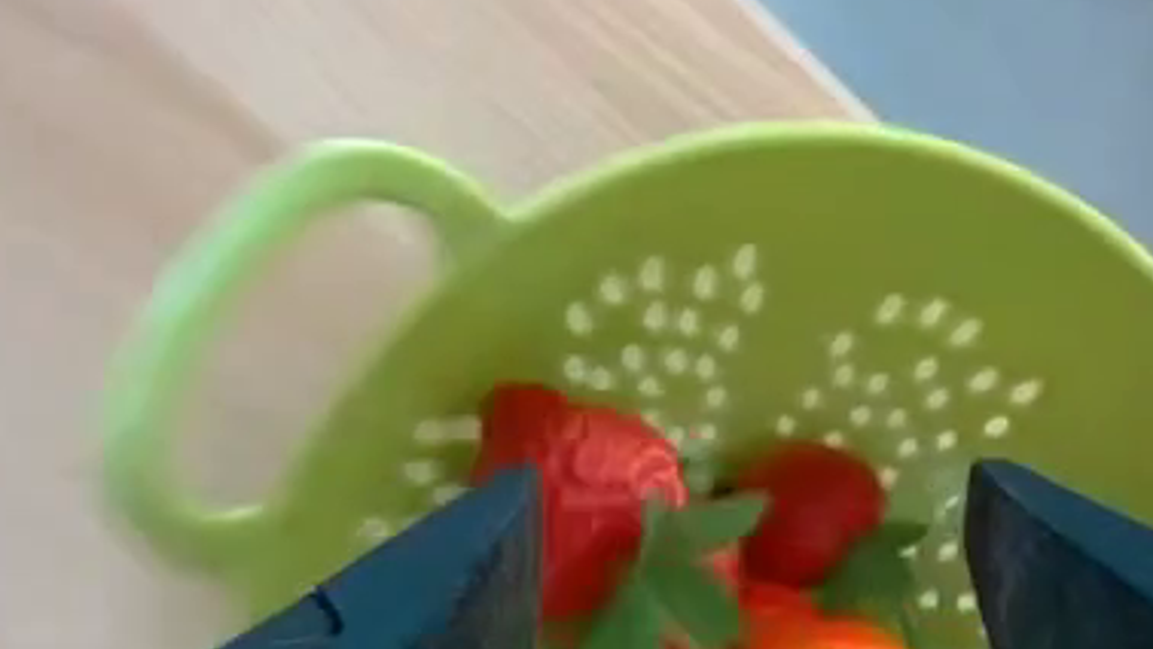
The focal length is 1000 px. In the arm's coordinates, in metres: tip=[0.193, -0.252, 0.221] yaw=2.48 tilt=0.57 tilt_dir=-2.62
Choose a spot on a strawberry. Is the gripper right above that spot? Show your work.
Strawberry: pixel (584, 492)
Going straight down, the gripper lands at: (680, 516)
Gap right in the image ≈ -0.015 m
Gap up in the image ≈ 0.003 m
Image right, in the arm's axes = (cos(yaw), sin(yaw)) = (cos(2.48), sin(2.48)) = (-0.789, 0.614)
Image up, in the arm's axes = (-sin(yaw), cos(yaw)) = (-0.614, -0.789)
Move = gap right * image right + gap up * image up = -0.015 * (-0.789, 0.614) + 0.003 * (-0.614, -0.789) = (0.010, -0.012) m
Goal = tip + move = (0.193, -0.252) + (0.010, -0.012) = (0.203, -0.264) m
Distance to move = sqrt(0.010^2 + (-0.012)^2) = 0.016 m
Lined up (within 0.02 m)? 0.016 < 0.02, so yes
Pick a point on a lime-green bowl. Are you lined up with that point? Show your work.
Lime-green bowl: pixel (1093, 385)
Going straight down, the gripper lands at: (680, 516)
Gap right in the image ≈ 0.066 m
Gap up in the image ≈ 0.021 m
Image right, in the arm's axes = (cos(yaw), sin(yaw)) = (cos(2.48), sin(2.48)) = (-0.789, 0.614)
Image up, in the arm's axes = (-sin(yaw), cos(yaw)) = (-0.614, -0.789)
Move = gap right * image right + gap up * image up = 0.066 * (-0.789, 0.614) + 0.021 * (-0.614, -0.789) = (-0.065, 0.024) m
Goal = tip + move = (0.193, -0.252) + (-0.065, 0.024) = (0.128, -0.228) m
Distance to move = sqrt((-0.065)^2 + 0.024^2) = 0.069 m
Lined up (within 0.02 m)? 0.069 >= 0.02, so no
